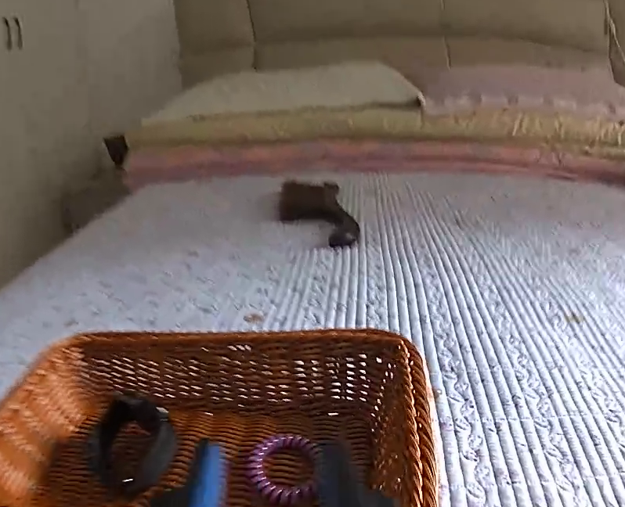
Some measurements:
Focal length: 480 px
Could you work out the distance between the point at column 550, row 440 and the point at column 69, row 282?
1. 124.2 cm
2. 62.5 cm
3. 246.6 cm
2

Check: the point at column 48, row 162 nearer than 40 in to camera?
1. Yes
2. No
2

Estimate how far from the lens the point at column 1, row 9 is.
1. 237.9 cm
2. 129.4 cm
2

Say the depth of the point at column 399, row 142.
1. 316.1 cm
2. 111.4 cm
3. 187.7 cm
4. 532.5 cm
2

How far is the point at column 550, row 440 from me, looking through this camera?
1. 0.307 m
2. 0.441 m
1

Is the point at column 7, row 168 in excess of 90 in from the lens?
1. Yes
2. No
2

